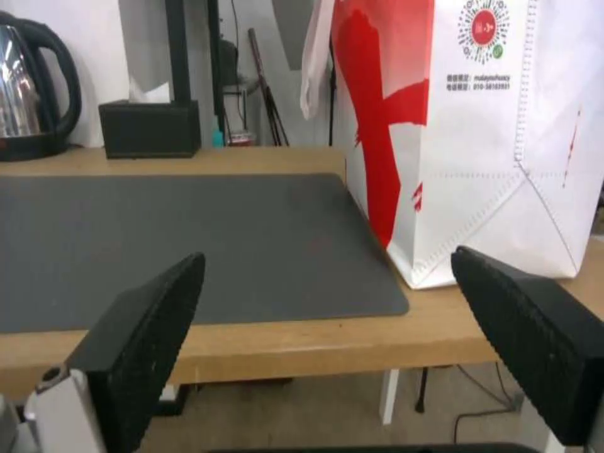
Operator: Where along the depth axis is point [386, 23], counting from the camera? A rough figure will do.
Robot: 284 millimetres.
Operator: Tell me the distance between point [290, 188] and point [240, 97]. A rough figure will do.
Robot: 1506 millimetres.
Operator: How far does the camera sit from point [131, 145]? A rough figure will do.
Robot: 722 millimetres.
